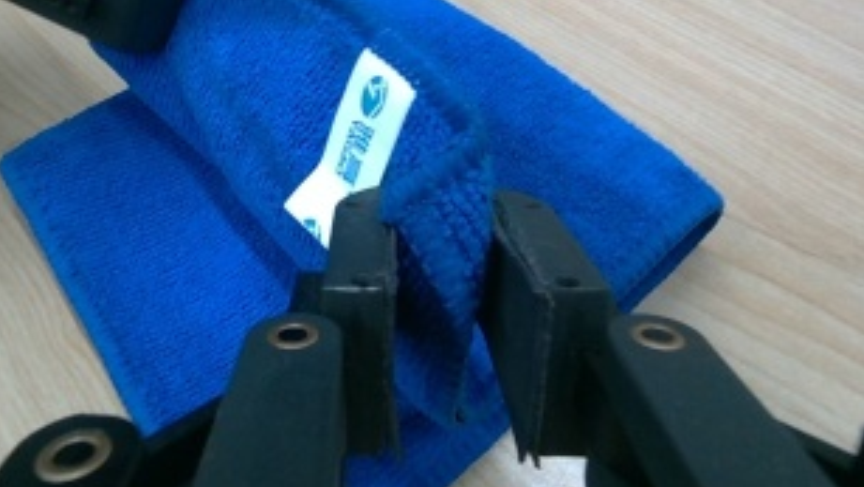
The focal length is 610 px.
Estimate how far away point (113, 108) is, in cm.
19.4
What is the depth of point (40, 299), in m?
0.169
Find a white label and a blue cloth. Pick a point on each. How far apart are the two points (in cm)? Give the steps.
White label: pixel (378, 94), depth ≈ 9.9 cm
Blue cloth: pixel (150, 184), depth ≈ 17.6 cm
Difference in the image plane ≈ 6.8 cm
Depth difference = 17.6 - 9.9 = 7.7 cm
Total distance = √(difference in the image plane² + depth difference²) = √(6.8² + 7.7²) = 10.3 cm
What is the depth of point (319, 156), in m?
0.110
